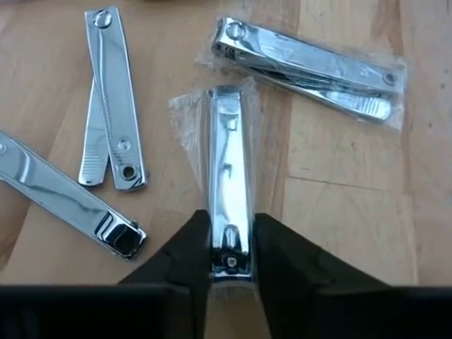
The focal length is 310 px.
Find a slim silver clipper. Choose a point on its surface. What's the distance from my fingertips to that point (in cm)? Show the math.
Where the fingertips would meet: at (228, 224), depth ≈ 10.9 cm
Slim silver clipper: at (358, 86), depth ≈ 12.5 cm
Forward = object depth - fingertip depth = 12.5 - 10.9 = 1.6 cm
Right of the fingertips ≈ 5.5 cm
Down from the fingertips ≈ -5.4 cm
Straight-line distance = √(forward² + right² + down²) = √(1.6² + 5.5² + (-5.4)²) = 7.9 cm
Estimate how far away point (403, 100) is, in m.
0.13
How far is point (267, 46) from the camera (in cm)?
12.5
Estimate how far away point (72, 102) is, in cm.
12.4
